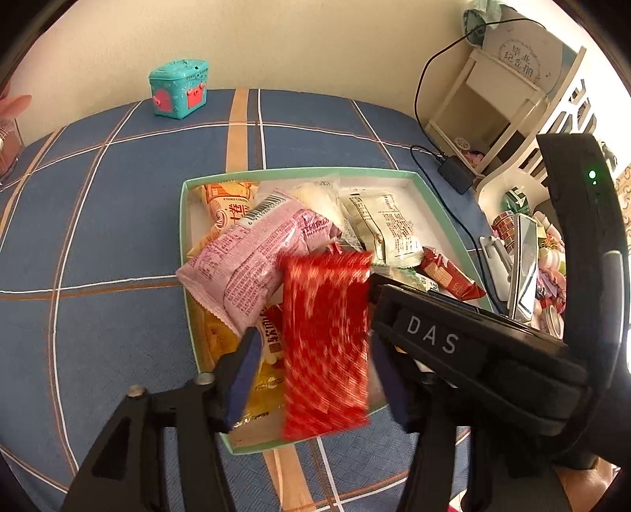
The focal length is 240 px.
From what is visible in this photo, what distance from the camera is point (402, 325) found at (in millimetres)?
79

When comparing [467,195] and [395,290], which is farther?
[467,195]

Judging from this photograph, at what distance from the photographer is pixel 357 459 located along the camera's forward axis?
0.498 feet

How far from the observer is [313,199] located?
19.1cm

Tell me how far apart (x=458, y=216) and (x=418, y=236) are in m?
0.122

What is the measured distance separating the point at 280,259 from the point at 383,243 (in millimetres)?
98

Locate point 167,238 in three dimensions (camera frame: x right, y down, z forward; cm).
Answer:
(-13.8, -3.0, 19.5)

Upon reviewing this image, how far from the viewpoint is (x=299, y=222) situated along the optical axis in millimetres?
142

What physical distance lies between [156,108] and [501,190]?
0.689 metres

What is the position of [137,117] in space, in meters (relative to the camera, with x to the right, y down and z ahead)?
(-0.292, -0.254, 0.258)

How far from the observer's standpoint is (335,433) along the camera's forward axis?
160 millimetres

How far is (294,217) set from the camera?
0.465ft

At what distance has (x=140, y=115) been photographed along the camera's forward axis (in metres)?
0.261

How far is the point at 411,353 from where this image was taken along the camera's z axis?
0.073 m

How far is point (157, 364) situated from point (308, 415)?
12.2 cm

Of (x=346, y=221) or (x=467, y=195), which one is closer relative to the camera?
(x=346, y=221)

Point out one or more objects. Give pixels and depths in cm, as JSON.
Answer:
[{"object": "red foil packet", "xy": [325, 342], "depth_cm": 12.7}, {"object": "pink packet", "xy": [245, 259], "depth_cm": 12.3}, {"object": "teal toy box", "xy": [180, 89], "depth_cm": 23.1}, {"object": "green-rimmed white tray", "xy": [299, 171], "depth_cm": 23.7}]

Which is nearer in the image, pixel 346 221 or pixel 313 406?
pixel 313 406
